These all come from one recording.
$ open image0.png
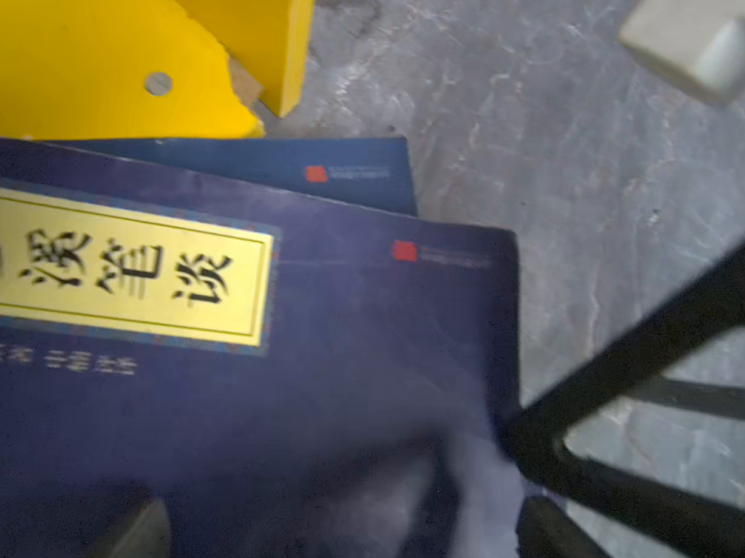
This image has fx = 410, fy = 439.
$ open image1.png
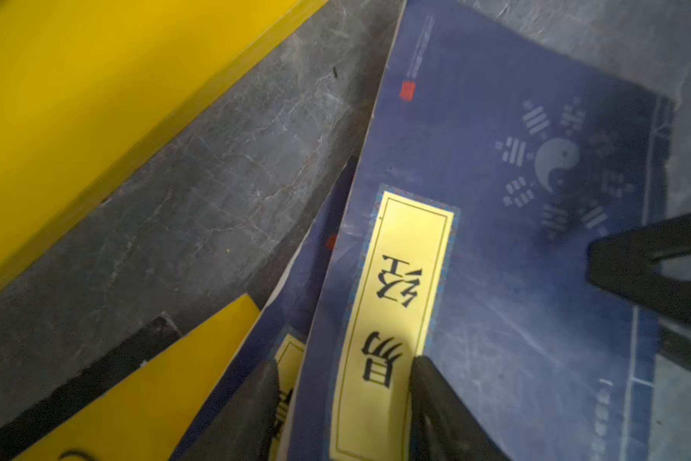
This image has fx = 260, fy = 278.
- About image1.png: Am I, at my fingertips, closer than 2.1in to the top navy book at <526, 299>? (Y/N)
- N
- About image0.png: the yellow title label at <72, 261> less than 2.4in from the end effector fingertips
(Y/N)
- N
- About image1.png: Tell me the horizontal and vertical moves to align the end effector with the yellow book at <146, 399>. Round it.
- 3in left / 0in down
